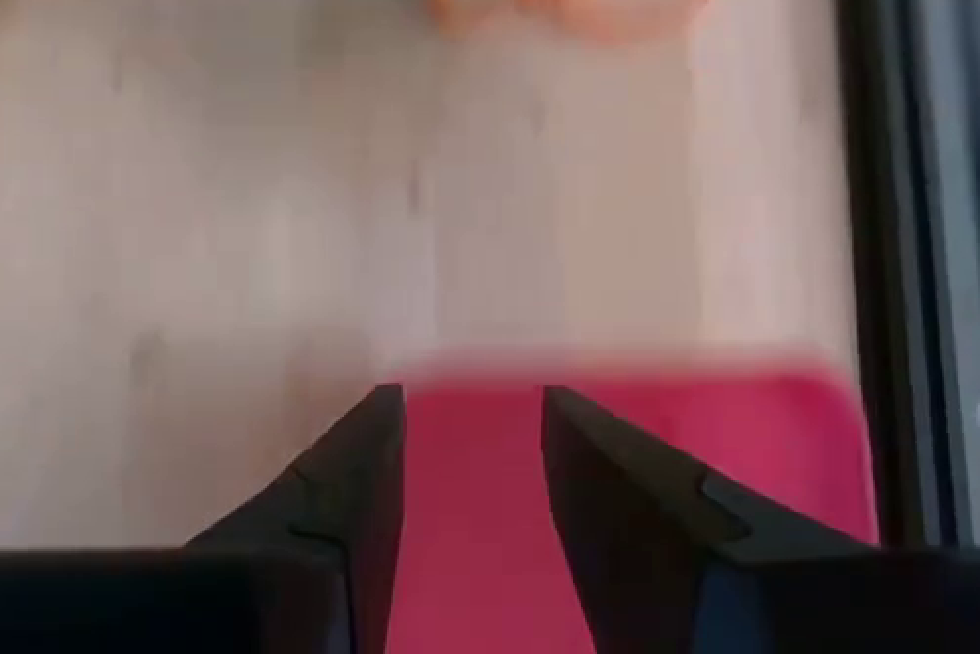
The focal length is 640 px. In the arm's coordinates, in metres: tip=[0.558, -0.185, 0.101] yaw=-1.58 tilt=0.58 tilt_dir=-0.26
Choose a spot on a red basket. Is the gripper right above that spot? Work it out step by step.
Red basket: at (747, 437)
Spot straight below the gripper: (392, 419)
Offset right in the picture ≈ 0.104 m
Offset up in the picture ≈ -0.005 m
Picture right, in the arm's axes = (cos(yaw), sin(yaw)) = (cos(-1.58), sin(-1.58)) = (-0.009, -1.000)
Picture up, in the arm's axes = (-sin(yaw), cos(yaw)) = (1.000, -0.009)
Move = offset right × picture right + offset up × picture up = 0.104 × (-0.009, -1.000) + (-0.005) × (1.000, -0.009) = (-0.006, -0.104) m
Target = tip + move = (0.558, -0.185) + (-0.006, -0.104) = (0.552, -0.289) m
Distance to move = √((-0.006)² + (-0.104)²) = 0.104 m
Lined up (within 0.02 m)? 0.104 ≥ 0.02, so no
